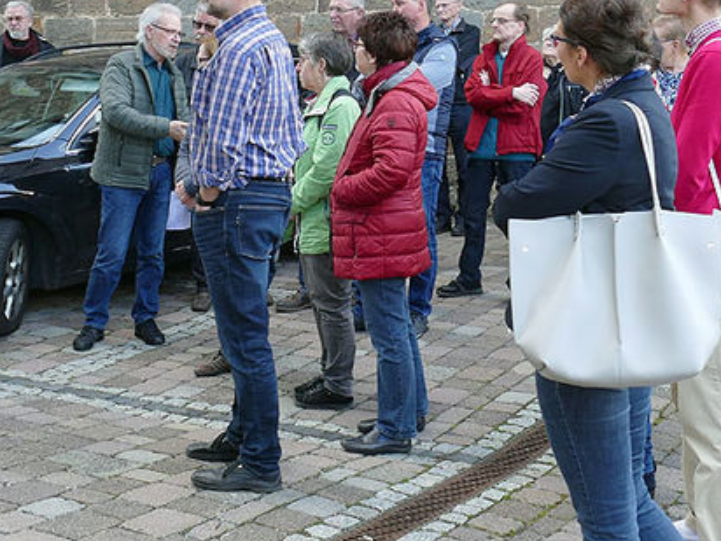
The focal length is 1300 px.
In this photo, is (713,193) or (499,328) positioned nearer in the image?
(713,193)

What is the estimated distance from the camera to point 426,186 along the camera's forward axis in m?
7.69

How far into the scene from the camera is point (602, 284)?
285 cm

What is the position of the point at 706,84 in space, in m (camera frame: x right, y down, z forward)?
(0.93, -0.50, 3.51)

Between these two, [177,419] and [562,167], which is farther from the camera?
[177,419]

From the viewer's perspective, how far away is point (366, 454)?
16.7ft

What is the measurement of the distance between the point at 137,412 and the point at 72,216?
2021mm

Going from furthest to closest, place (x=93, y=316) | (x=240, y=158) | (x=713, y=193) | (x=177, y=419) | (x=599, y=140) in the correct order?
1. (x=93, y=316)
2. (x=177, y=419)
3. (x=240, y=158)
4. (x=713, y=193)
5. (x=599, y=140)

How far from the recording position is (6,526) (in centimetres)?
424

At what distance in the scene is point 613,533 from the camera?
9.86 feet

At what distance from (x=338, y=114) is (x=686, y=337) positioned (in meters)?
3.12

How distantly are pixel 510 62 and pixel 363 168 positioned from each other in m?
3.04

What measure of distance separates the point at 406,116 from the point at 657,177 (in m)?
2.20

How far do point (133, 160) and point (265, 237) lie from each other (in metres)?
2.45

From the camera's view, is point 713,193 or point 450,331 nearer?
point 713,193

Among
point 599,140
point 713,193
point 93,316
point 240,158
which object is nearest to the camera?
point 599,140

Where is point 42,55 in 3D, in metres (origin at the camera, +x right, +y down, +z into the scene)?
(-2.17, -1.47, 8.75)

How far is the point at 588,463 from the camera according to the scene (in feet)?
9.77

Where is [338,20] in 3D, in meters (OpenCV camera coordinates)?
(-0.15, -1.76, 9.06)

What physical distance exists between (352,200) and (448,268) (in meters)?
3.91

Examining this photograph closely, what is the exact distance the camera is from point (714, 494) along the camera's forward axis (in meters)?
3.76

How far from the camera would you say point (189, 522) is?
4317mm

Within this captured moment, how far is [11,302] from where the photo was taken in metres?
7.09
